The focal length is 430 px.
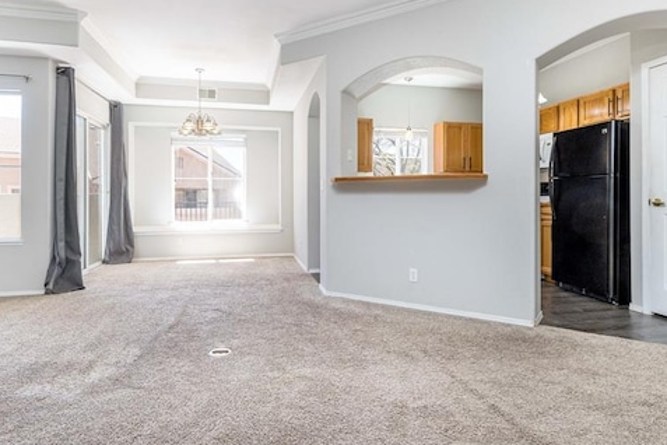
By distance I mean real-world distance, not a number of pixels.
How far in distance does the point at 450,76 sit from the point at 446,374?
509 cm

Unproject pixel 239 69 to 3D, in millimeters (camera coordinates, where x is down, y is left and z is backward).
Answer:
(-2237, 1362, -6095)

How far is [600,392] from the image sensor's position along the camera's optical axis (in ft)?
7.44

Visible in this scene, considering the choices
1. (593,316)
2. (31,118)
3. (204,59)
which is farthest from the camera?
(204,59)

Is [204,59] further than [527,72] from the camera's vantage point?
Yes

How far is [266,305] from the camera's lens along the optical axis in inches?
163

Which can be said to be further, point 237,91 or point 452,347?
point 237,91

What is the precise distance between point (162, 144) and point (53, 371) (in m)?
5.21

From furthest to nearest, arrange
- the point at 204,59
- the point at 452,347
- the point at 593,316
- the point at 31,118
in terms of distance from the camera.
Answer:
the point at 204,59 > the point at 31,118 > the point at 593,316 > the point at 452,347

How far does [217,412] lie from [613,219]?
12.8 feet

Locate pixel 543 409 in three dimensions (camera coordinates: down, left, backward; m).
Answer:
(0.89, -1.00, -2.09)

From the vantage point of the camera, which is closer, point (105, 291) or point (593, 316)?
point (593, 316)

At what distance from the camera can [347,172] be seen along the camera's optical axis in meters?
4.45

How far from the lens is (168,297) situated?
4.55m

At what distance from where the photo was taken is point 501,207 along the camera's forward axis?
11.3 ft

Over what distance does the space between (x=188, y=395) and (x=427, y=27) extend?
3421 millimetres

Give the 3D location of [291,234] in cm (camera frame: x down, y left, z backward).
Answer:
(20, 74, -759)

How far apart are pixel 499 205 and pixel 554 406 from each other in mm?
1718

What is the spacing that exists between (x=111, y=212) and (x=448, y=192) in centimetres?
536

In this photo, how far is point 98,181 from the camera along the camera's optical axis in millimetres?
6589

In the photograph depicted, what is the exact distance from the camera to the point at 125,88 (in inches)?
236

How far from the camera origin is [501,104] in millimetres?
3417

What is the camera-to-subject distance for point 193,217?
7.53 m
